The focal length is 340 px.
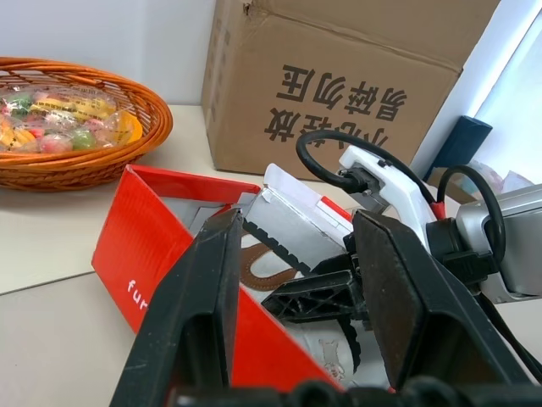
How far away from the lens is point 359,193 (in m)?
0.212

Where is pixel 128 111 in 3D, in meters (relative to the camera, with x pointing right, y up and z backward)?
(-0.197, 0.129, -0.459)

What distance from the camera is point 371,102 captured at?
0.479 m

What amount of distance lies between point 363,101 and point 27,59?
0.464 metres

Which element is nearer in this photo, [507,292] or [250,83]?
[507,292]

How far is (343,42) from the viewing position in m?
0.425

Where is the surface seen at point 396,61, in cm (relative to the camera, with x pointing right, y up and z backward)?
(17.6, 19.8, -45.5)

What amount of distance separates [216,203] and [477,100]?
107.3 cm

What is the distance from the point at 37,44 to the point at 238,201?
431 mm

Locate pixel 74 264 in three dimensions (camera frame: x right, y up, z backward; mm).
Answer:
(-169, -53, -286)

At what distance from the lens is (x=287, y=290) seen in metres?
0.198

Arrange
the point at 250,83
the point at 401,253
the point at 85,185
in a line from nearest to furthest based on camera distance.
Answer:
1. the point at 401,253
2. the point at 85,185
3. the point at 250,83

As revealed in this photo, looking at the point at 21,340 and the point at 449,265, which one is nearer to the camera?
the point at 449,265

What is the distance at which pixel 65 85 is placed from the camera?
1.496ft

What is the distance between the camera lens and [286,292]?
198 mm

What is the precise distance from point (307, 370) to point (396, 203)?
11.0 cm

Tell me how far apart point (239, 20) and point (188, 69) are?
0.241m

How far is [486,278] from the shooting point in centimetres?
18.7

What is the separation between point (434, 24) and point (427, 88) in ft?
0.287

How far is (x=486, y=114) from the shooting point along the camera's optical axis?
108.9 centimetres

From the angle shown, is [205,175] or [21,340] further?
[205,175]

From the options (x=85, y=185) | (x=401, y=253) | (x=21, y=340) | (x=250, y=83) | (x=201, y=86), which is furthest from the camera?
(x=201, y=86)

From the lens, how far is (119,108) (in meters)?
0.454
